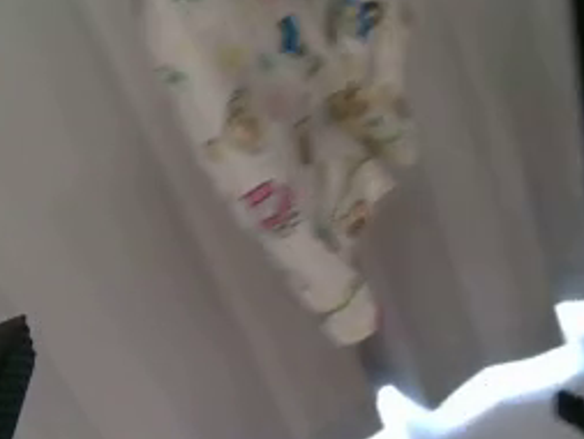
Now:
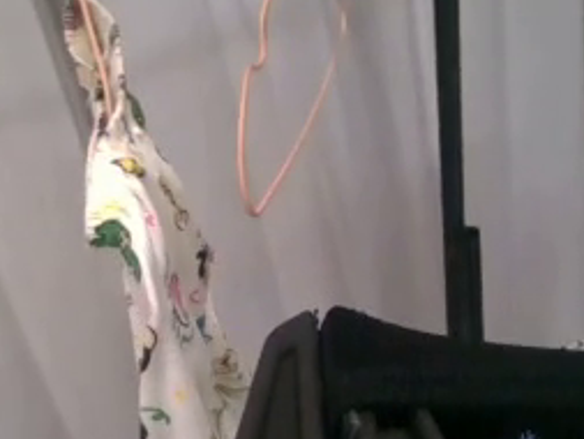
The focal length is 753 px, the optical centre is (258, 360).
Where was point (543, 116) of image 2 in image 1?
out of view
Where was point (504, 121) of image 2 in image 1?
out of view
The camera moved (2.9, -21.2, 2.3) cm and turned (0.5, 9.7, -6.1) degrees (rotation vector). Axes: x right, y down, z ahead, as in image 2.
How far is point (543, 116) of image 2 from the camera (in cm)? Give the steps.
Same point in image 1: out of view, so can't triangulate
Estimated depth ≈ 110.4 cm
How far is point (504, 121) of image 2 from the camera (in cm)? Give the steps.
Same point in image 1: out of view, so can't triangulate
Estimated depth ≈ 107.4 cm
